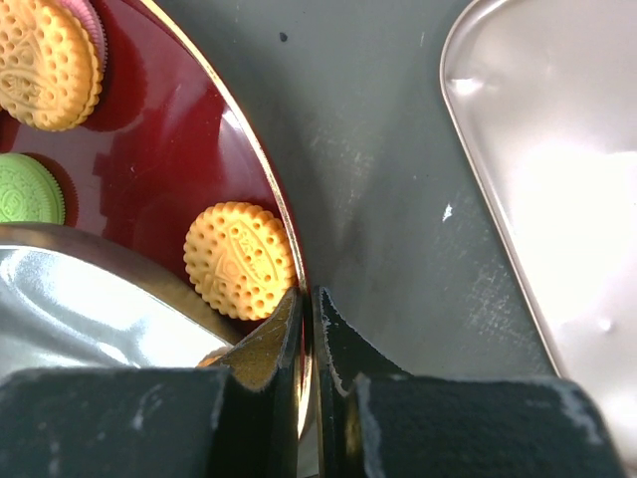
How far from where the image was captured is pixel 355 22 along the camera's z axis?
0.129 meters

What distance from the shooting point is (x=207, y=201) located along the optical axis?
15.1cm

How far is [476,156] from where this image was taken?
128 millimetres

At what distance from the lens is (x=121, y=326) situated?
0.162 metres

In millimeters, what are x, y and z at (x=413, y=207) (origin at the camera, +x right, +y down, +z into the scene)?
(34, -12, 140)

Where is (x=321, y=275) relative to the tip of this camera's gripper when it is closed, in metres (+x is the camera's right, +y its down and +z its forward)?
(0.005, -0.007, 0.008)

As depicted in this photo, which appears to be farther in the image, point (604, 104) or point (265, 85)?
point (265, 85)

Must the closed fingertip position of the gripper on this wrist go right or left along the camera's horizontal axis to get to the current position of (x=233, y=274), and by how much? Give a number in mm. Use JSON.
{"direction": "left", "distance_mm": 28}

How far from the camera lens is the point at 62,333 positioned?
0.167m

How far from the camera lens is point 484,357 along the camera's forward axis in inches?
5.82

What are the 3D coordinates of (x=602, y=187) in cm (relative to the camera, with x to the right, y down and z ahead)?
(9.0, -1.7, 12.2)

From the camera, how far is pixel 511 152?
126 millimetres

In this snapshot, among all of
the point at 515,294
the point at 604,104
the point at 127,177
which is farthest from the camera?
the point at 127,177

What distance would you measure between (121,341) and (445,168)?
0.483 feet

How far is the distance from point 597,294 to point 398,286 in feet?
0.218

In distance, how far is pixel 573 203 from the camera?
0.125 metres

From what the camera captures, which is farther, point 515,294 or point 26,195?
point 26,195

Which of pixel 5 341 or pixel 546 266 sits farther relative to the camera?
pixel 5 341

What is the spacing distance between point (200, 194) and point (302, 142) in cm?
4.4

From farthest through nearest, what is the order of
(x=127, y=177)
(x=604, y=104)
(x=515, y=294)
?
(x=127, y=177), (x=515, y=294), (x=604, y=104)

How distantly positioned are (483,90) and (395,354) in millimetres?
102

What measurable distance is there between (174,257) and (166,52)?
0.258ft

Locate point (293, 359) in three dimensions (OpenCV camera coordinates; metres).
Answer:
(-0.005, 0.024, 0.081)

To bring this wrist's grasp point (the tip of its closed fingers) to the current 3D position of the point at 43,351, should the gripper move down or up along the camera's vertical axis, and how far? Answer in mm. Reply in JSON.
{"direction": "down", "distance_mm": 27}

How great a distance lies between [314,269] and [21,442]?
129mm

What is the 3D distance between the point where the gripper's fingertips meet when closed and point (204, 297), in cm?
4.1

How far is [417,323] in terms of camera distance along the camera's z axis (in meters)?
0.151
